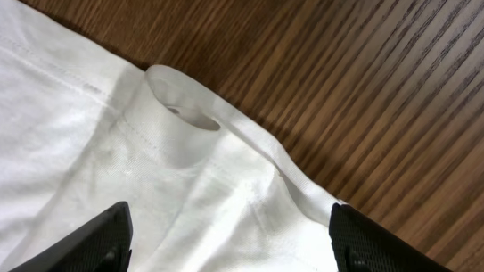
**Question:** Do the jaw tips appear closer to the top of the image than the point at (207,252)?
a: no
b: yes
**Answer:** b

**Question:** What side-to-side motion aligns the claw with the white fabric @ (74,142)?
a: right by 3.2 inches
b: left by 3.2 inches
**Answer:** b

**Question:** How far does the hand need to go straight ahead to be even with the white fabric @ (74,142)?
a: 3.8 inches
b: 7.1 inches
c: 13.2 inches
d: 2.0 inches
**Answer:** d

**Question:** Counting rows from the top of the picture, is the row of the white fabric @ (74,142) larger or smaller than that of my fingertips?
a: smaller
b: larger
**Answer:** a

